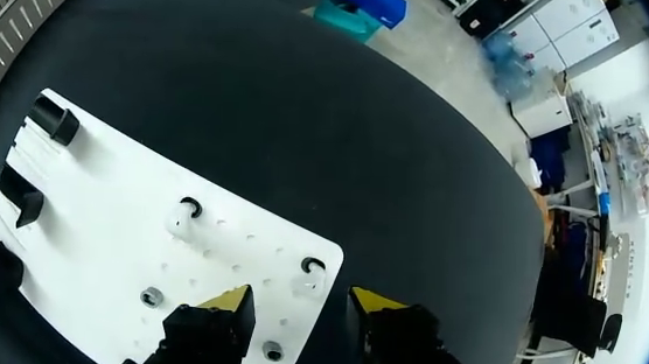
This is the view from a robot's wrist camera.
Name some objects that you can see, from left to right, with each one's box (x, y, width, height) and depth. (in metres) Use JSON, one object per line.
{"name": "metal nut", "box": [140, 287, 23, 21], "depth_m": 0.113}
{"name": "metal nut", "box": [263, 341, 21, 21], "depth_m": 0.124}

